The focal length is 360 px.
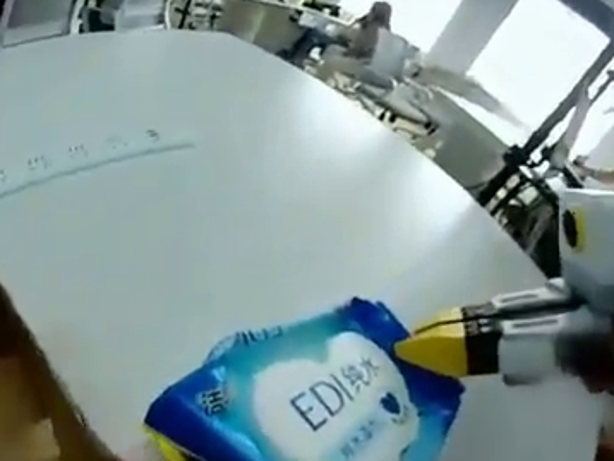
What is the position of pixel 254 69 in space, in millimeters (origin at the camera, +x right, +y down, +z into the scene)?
(-98, -334, 683)

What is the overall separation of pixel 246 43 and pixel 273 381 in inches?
36.86

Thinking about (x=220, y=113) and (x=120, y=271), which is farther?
(x=220, y=113)

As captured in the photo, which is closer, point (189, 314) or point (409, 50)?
point (189, 314)

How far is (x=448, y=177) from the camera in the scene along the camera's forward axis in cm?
64.2

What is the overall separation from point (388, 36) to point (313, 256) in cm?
256.2

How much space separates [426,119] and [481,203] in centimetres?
193.8

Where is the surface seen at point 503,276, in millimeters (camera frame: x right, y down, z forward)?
(277, 49, 459)

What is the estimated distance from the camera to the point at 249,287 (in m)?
0.258

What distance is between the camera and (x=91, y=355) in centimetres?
17.3

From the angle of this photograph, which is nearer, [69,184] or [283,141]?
[69,184]

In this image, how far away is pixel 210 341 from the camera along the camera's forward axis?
0.212 metres

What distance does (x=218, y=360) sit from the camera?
124 mm

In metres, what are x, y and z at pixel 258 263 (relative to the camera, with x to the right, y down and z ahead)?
(-0.038, 0.025, 0.280)

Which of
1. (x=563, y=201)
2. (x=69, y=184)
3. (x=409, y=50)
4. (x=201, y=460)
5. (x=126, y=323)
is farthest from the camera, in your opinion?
(x=409, y=50)

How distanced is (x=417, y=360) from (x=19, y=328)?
206 millimetres

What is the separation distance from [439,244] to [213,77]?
44.4 centimetres

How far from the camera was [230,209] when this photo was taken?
316 millimetres

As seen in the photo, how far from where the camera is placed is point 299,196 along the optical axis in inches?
14.77

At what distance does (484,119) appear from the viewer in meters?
1.995

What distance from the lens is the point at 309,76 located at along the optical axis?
0.785 metres

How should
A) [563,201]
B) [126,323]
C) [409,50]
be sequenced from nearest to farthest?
[563,201]
[126,323]
[409,50]

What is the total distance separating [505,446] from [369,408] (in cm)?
19.8
